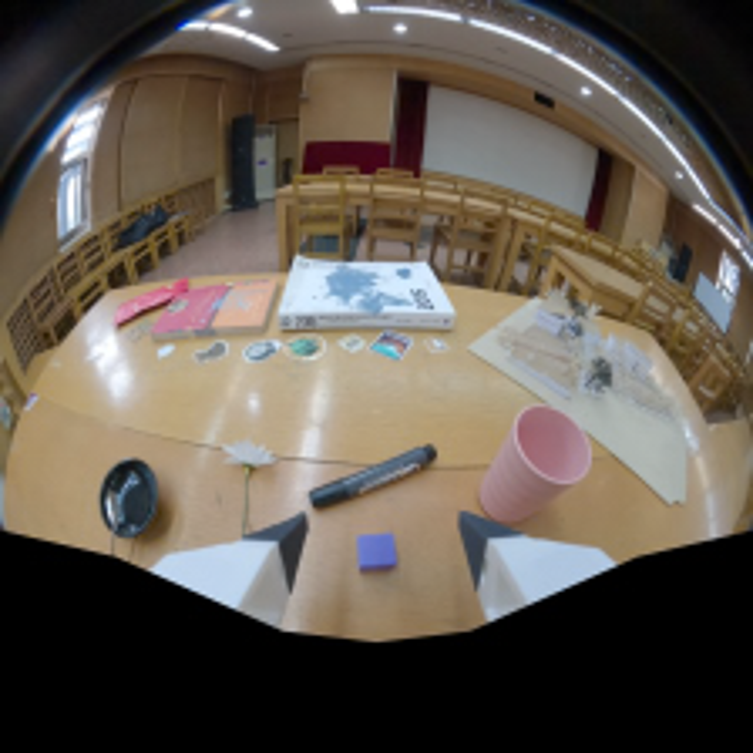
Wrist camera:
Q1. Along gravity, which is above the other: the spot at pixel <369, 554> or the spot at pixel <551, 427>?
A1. the spot at pixel <551, 427>

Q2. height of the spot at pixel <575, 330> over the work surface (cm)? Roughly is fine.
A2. 4 cm

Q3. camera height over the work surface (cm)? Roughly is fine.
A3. 27 cm

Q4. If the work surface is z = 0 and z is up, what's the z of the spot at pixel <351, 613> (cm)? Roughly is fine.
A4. 0 cm

